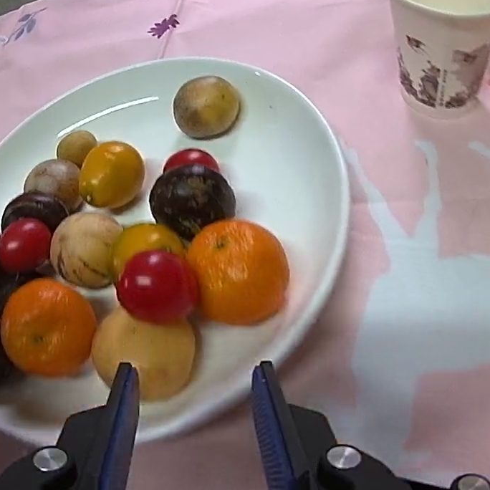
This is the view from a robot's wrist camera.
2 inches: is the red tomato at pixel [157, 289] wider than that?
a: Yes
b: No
b

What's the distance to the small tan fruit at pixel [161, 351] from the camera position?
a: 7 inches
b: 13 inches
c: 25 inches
a

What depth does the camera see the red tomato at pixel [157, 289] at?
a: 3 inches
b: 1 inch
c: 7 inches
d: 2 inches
c

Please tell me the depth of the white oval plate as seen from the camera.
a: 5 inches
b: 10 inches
b

